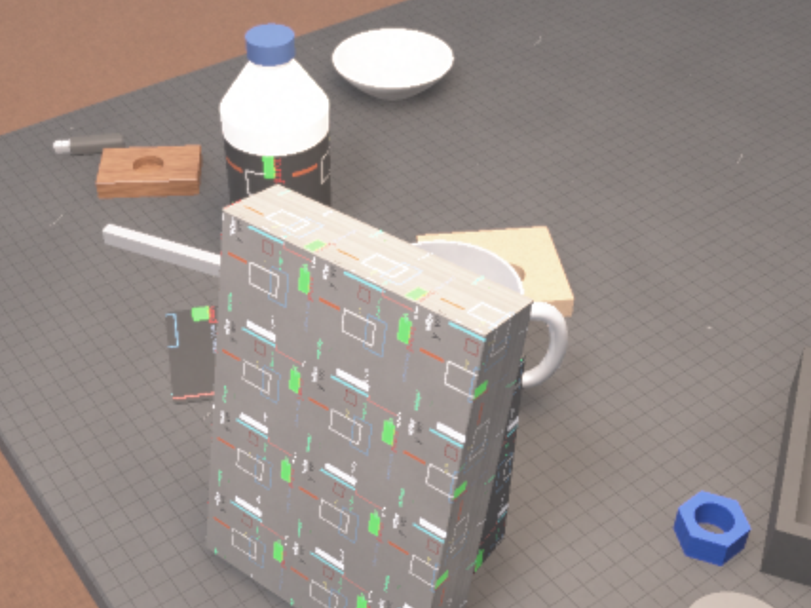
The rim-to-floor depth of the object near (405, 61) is 24 mm.
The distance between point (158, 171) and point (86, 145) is 76 mm.
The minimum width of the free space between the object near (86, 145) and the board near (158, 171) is 12 mm.
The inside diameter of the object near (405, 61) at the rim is 92 mm.
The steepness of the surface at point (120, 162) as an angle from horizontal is 0°.
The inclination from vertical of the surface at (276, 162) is 0°.
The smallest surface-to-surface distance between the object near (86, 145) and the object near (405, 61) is 182 mm.
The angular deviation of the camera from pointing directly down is 50°.
